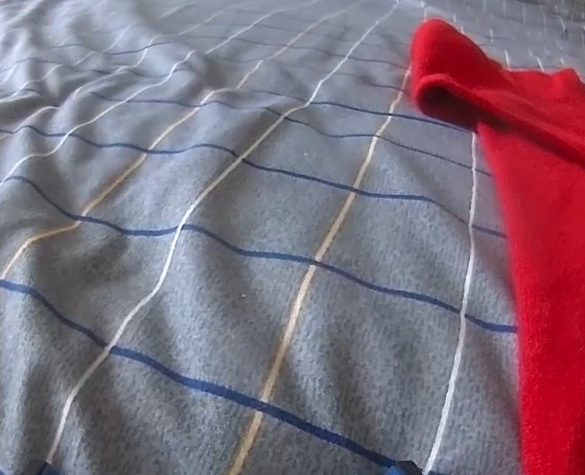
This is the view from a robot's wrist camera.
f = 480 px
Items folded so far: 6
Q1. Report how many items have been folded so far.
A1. 6 items

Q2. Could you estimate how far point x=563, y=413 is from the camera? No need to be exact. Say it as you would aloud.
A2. Four inches.

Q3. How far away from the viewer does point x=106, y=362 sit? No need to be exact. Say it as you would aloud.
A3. Five inches.

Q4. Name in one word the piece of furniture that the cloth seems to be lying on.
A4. Bed

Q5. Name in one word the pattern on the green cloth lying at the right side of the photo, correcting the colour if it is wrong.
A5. Red

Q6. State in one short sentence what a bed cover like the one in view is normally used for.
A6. It is used to cover a bed.

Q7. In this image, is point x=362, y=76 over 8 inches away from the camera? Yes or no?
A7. Yes.

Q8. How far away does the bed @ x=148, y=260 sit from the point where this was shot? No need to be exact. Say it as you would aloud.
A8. Six inches.

